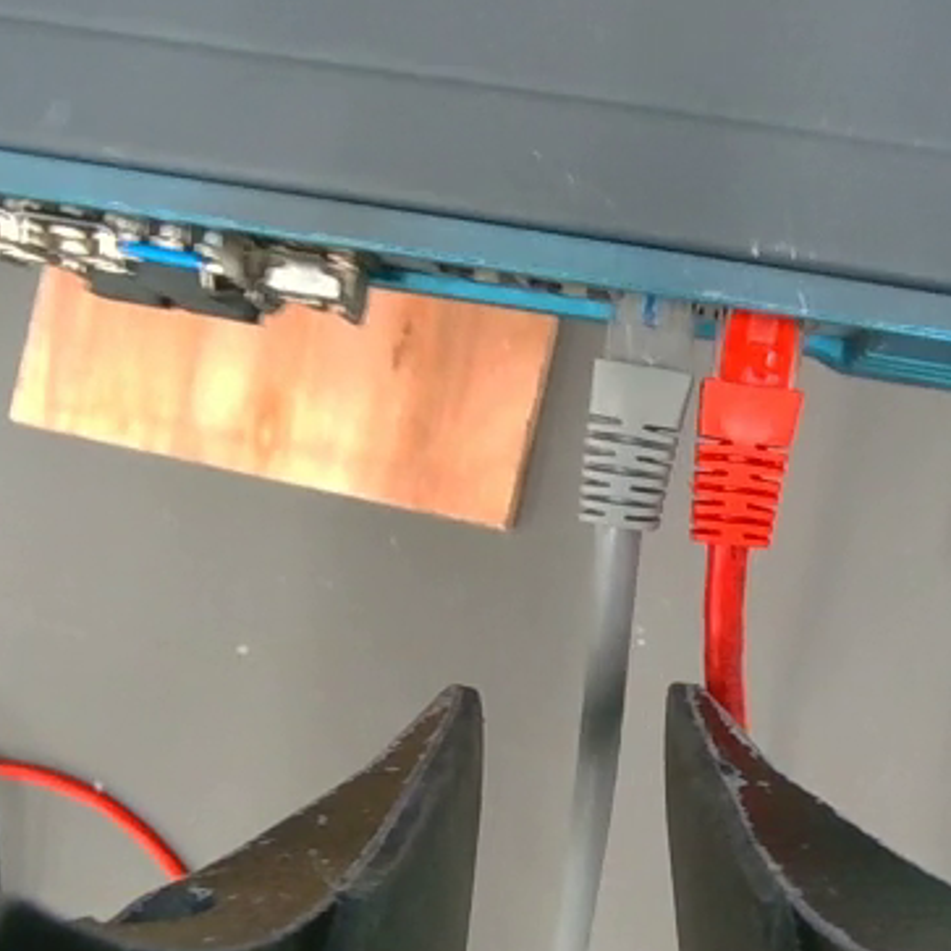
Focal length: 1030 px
### How far do the arm's fingertips sit from the switch seen at 548,85? (in meters) Digits only.
0.083

### Along the approach axis only, how far from the fingertips to the grey plug seen at 635,438? (in meters) Digits only.
0.024

### If the hand keeps moving straight where it points, how far until the fingertips are level with the red plug seen at 750,425? (in meters) Digits only.
0.024

### Tell me which way, left or right, the TCP should go for the red plug seen at 750,425.
right

